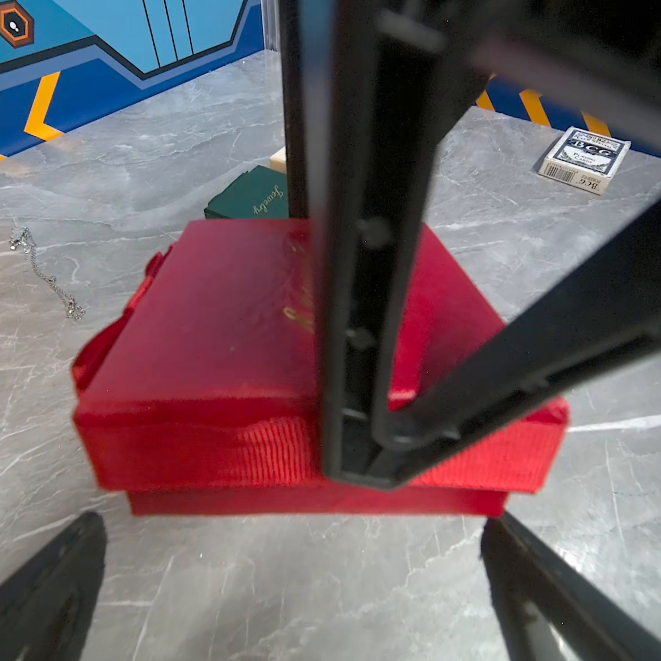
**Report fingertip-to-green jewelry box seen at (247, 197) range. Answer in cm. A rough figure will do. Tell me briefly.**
Around 30 centimeters, I'd say.

